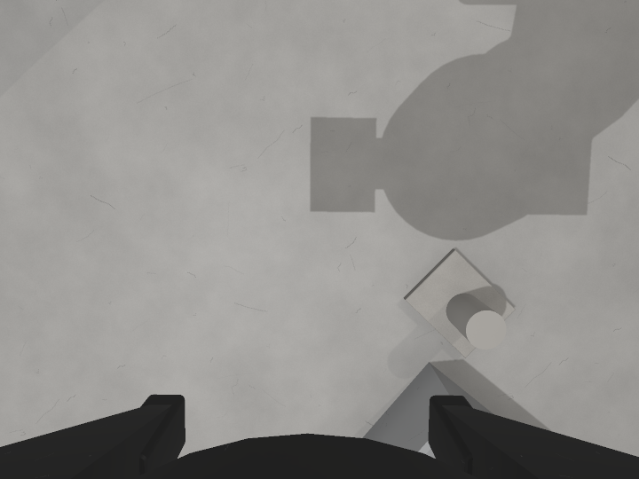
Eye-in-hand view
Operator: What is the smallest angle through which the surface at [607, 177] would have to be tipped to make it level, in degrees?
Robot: 0
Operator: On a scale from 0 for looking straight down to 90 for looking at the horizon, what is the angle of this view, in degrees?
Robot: 7
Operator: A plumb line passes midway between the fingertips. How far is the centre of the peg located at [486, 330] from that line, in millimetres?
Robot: 122
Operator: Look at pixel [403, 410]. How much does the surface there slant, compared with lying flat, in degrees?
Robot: 90
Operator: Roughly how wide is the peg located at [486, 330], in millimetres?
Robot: 27
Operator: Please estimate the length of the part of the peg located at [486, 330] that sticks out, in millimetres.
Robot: 50
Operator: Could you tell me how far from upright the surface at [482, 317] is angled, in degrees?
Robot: 89
